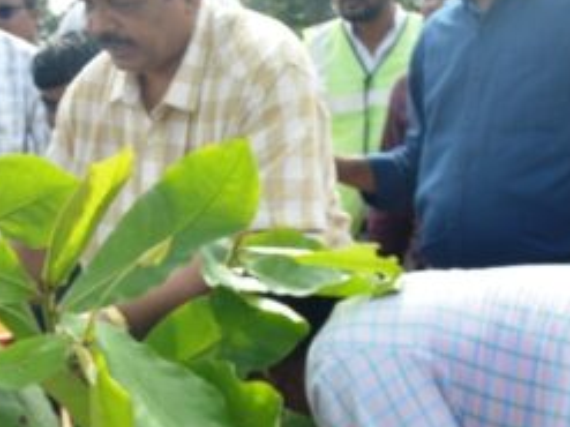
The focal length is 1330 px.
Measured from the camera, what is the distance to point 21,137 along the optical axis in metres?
3.68

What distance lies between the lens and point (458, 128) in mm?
2945

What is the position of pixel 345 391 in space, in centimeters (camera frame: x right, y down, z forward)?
(7, 22, 167)

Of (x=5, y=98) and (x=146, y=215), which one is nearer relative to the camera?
(x=146, y=215)

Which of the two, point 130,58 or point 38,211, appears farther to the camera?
point 130,58

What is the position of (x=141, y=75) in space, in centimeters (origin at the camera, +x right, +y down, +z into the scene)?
(-29, -28, 272)

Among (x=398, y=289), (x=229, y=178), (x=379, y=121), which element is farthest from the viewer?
(x=379, y=121)

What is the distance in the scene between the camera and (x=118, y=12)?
8.46 ft

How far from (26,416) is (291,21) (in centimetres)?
2968

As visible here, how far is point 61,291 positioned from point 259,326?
9.5 inches

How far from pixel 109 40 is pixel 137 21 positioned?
68 mm

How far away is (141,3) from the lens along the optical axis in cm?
258

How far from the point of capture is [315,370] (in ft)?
5.65

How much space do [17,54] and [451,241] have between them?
1.48 metres

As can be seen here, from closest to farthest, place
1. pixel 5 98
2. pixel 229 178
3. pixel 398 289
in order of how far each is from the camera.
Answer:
pixel 229 178
pixel 398 289
pixel 5 98

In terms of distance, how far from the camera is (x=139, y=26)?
2.58 meters

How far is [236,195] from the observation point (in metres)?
1.45

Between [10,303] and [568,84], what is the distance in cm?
167

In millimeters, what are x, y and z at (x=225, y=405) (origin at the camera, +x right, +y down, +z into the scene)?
(-63, 201, 1395)

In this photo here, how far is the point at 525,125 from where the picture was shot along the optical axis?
284 centimetres

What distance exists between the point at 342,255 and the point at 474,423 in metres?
0.29

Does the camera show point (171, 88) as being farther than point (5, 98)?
No

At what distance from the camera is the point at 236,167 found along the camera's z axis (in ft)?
4.73
